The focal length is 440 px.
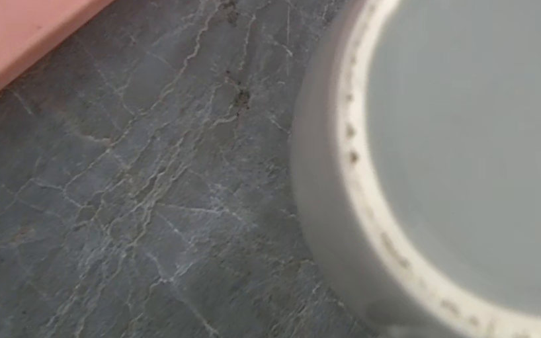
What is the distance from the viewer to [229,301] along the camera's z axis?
15.6 cm

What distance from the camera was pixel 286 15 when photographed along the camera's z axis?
15.9cm

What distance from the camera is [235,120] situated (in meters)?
0.160

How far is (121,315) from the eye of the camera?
6.39 inches

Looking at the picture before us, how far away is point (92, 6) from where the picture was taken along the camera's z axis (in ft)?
0.554

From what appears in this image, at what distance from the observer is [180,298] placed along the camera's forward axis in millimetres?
159

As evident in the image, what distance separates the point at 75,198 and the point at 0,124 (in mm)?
34

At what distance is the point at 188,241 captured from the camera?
0.524 ft

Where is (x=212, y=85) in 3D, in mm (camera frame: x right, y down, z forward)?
(-18, -27, 162)

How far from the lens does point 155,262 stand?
161 millimetres

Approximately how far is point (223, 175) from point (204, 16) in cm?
5.3

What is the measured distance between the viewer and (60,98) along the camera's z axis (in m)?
0.172

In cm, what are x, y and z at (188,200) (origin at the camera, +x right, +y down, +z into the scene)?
(-2.4, 0.9, 16.1)

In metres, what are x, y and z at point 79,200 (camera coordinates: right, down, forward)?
(-0.057, 0.008, 0.168)
